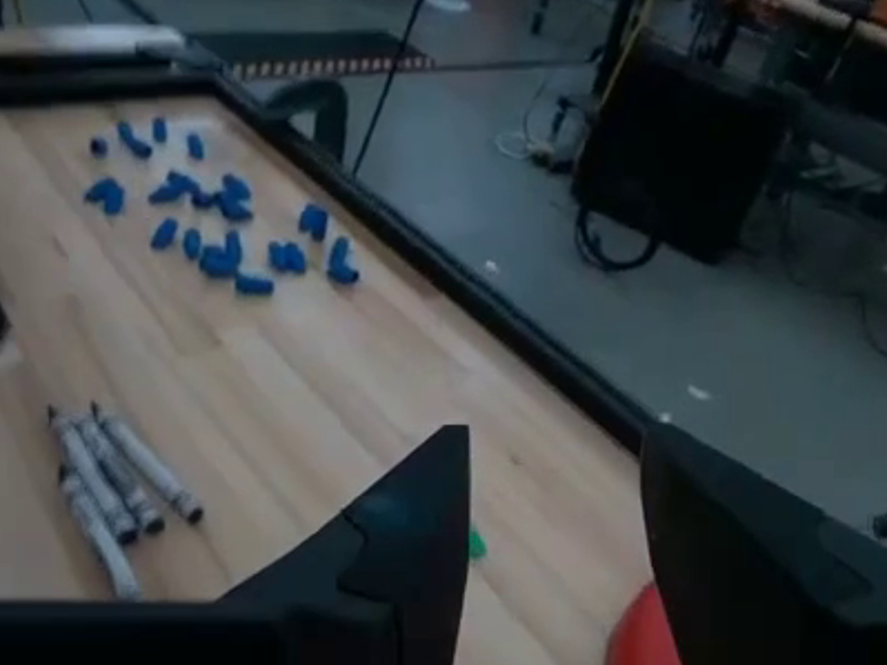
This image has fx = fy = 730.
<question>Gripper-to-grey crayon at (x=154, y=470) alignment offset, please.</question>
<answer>Left: 162 millimeters, down: 121 millimeters.</answer>
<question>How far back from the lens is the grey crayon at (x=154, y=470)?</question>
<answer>~331 millimeters.</answer>
